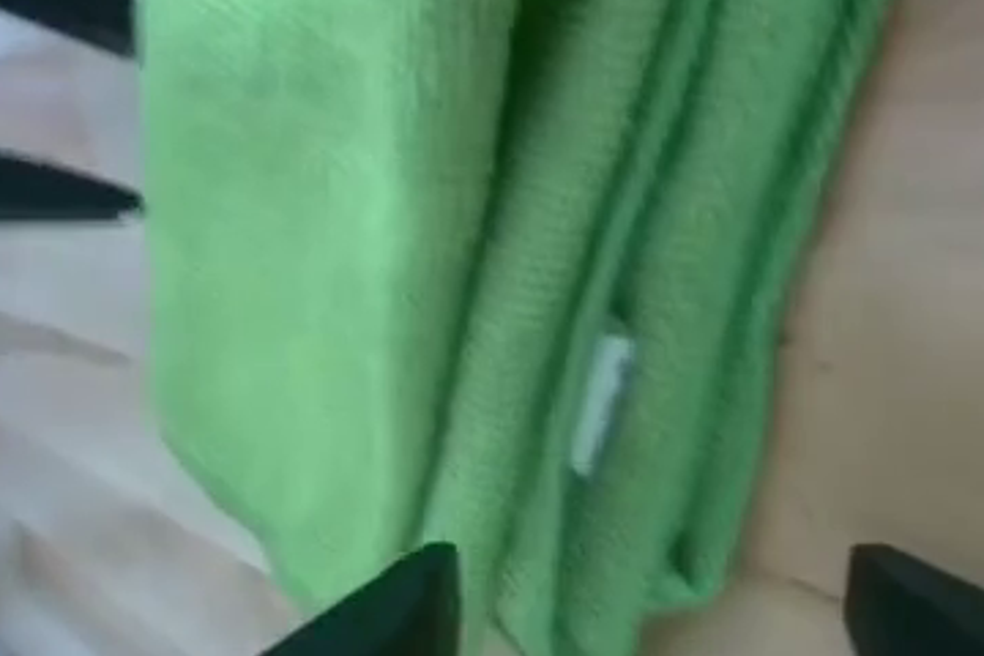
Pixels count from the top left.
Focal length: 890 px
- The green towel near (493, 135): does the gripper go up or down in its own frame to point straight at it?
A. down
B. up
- B
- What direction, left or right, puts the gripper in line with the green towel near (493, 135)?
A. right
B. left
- B
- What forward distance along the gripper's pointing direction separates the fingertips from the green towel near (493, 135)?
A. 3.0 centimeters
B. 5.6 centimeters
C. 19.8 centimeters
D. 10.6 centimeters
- A
